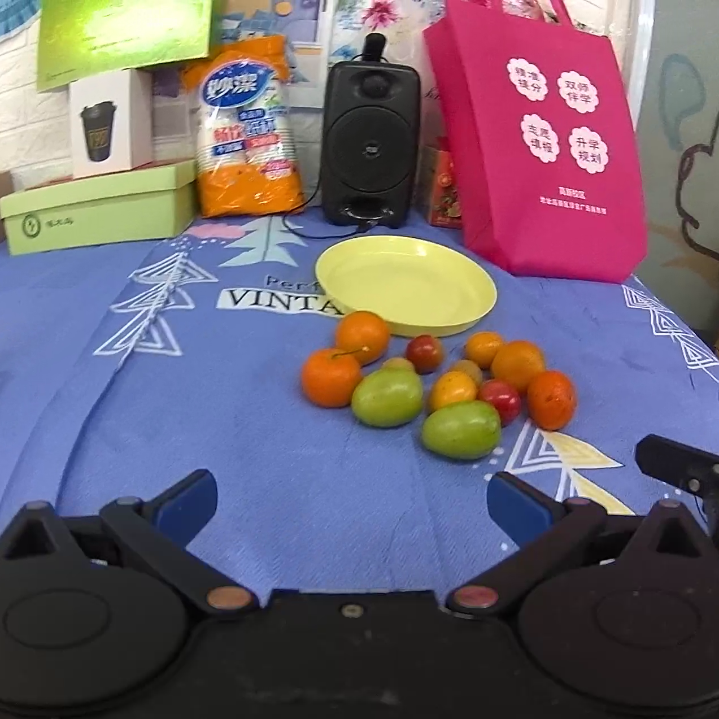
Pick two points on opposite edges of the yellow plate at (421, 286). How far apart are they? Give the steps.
Real size: about 17.9 cm
Edge pixels: (319, 257), (486, 312)
Size in pixels = sqrt((486 - 319)^2 + (312 - 257)^2) = 176 px
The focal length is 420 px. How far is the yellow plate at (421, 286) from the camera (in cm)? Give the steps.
Distance from the camera = focal length * real size / size in pixels = 420 * 17.9 / 176 = 42.7 cm
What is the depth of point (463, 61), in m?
0.414
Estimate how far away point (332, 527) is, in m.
0.211
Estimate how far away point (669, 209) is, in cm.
68.3
